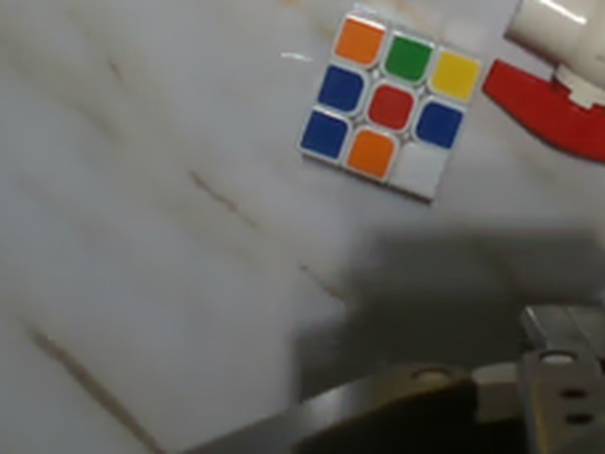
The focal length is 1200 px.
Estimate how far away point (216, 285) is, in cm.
49.5
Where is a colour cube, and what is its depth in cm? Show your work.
Position in the image: (402, 80)
Endpoints: (364, 176), (417, 34)
Size in the image = sqrt((417 - 364)**2 + (176 - 34)**2) = 152 px
True size ~ 5.5 cm
Depth = focal length * true size / size in the image = 1200 * 5.5 / 152 = 43.4 cm
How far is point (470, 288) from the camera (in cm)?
49.3
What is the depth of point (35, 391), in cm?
49.8
